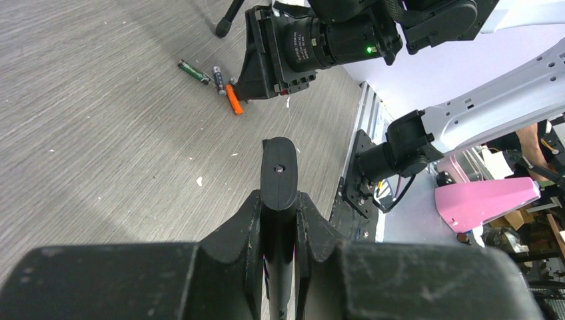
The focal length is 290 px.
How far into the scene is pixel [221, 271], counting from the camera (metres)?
0.045 m
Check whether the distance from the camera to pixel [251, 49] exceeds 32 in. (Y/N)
N
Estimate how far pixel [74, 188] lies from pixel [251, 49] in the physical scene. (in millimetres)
232 mm
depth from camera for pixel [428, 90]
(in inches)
28.6 in
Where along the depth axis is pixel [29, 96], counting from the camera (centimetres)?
23.9 cm
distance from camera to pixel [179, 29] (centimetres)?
38.5 cm
